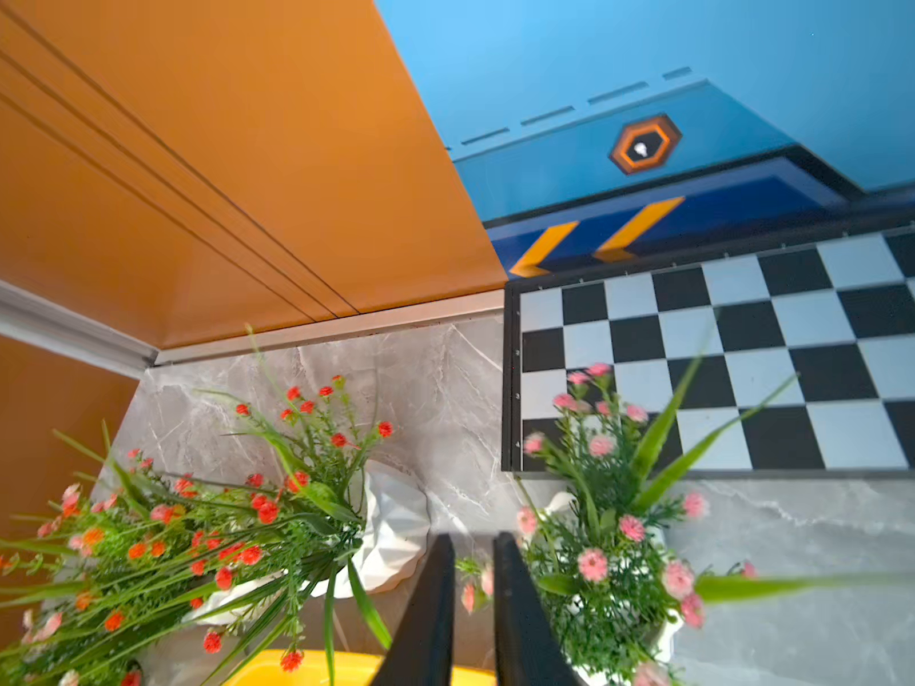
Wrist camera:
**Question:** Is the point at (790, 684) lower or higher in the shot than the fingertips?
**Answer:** lower

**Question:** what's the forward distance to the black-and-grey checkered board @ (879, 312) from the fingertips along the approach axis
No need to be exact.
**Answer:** about 16 cm

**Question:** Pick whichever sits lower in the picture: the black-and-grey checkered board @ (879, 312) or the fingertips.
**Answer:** the fingertips

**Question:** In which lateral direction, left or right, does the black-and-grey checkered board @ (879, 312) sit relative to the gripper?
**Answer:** right

